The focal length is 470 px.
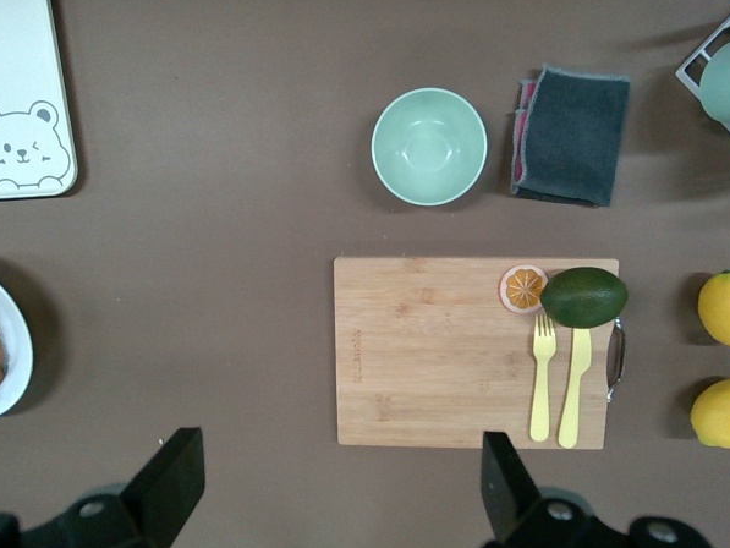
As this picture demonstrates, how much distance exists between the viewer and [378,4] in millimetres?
523

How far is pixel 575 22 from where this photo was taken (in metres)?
0.508

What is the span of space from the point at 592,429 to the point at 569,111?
378mm

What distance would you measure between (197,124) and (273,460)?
436 millimetres

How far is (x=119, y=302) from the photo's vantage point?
0.611 metres

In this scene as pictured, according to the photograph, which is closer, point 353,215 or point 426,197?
point 426,197

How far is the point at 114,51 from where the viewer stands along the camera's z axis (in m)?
0.557

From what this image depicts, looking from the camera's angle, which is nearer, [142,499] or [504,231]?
[142,499]

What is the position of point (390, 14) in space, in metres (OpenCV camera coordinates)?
(0.029, -0.291, 0.524)

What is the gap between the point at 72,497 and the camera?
0.664 m

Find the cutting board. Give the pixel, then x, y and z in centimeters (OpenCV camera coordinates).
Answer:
(437,340), at (8.7, 8.0, 56.7)

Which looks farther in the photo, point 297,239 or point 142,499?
point 297,239

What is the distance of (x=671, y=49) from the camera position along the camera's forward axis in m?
0.503

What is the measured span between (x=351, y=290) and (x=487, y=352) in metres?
0.179

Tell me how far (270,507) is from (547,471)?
0.367 meters

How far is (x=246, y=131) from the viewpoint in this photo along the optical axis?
56.0cm

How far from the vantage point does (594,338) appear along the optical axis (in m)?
0.550

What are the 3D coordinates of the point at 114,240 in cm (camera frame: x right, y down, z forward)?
(-31.3, -4.2, 59.7)
